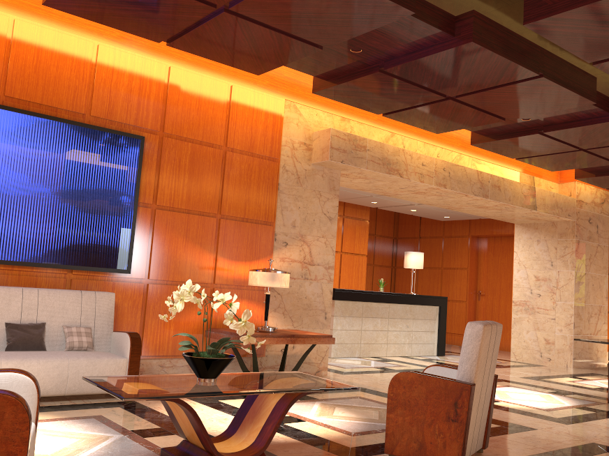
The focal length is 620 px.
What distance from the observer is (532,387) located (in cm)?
833

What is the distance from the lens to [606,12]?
4504mm

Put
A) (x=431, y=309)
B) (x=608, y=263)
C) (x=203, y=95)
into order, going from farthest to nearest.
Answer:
(x=608, y=263)
(x=431, y=309)
(x=203, y=95)

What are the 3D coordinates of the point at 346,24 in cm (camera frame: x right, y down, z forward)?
(34, -168, 506)

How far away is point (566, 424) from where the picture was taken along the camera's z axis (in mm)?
5847

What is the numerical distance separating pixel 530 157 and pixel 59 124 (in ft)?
21.5

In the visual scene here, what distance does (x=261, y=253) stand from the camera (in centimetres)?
750

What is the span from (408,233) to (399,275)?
115 cm

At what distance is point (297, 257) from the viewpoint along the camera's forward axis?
25.9 feet

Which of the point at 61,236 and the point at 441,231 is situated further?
the point at 441,231

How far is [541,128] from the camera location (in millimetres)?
7817

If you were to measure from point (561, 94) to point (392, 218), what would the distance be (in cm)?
1067

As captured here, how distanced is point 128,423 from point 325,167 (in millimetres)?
4488

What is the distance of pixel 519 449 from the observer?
15.4ft

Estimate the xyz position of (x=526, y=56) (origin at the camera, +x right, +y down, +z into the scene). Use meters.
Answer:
(2.07, -1.60, 5.71)

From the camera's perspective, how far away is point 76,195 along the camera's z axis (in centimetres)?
610

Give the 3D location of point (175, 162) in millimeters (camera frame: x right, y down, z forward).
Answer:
(-1418, -720, 6829)

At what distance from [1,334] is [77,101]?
2.34 meters

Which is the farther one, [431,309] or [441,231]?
[441,231]

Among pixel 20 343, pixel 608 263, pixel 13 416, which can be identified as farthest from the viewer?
pixel 608 263

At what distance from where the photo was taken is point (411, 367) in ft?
32.0

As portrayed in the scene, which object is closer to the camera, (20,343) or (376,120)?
(20,343)

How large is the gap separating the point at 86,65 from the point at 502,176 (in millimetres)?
7282
